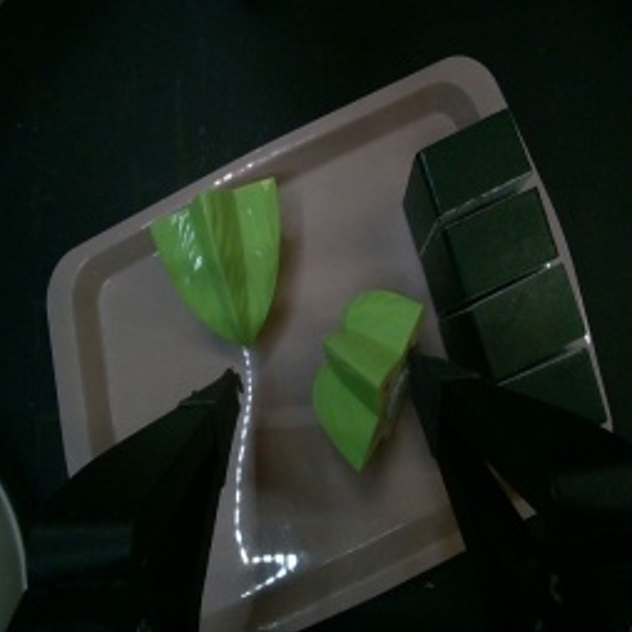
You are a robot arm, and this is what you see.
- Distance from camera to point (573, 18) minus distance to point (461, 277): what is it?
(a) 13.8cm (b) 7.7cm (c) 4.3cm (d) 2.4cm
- c
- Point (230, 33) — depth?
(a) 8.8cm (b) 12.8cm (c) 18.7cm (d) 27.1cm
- c
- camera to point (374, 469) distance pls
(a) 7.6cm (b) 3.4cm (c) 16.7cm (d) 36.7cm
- c
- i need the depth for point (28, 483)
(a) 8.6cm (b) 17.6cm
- b
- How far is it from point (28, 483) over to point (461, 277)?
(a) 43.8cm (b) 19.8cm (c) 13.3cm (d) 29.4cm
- b
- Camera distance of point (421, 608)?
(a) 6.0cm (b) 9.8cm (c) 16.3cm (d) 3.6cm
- c
